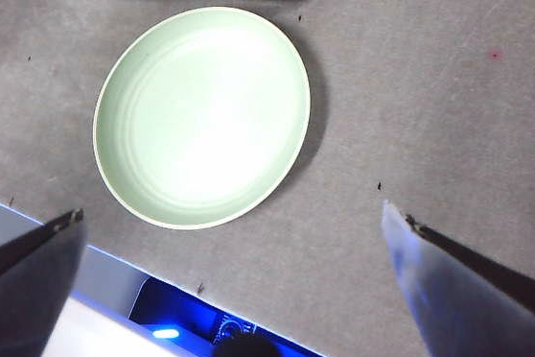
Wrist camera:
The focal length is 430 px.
the plate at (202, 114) lateral side relative to the gripper = left
the plate offset from the jaw tips along pointing direction (centimetres) = 25.1
